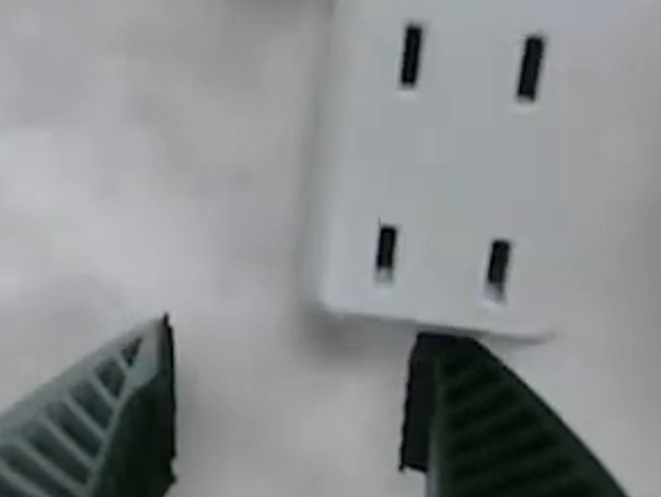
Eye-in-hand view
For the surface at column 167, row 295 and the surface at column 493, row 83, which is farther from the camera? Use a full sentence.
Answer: Between the surface at column 493, row 83 and the surface at column 167, row 295, the one that lies farther from the camera is the surface at column 167, row 295.
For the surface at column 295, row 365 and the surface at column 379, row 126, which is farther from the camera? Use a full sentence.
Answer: Between the surface at column 379, row 126 and the surface at column 295, row 365, the one that lies farther from the camera is the surface at column 295, row 365.
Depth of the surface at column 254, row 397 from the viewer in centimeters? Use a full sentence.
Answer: Relative to the camera, the surface at column 254, row 397 sits at a depth of 13.9 cm.
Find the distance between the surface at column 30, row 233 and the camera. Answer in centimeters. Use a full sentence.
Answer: The camera sees the surface at column 30, row 233 at a depth of 12.7 cm.
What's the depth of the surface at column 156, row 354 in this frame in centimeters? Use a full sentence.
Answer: From where the picture was taken, the surface at column 156, row 354 is about 12.2 cm away.
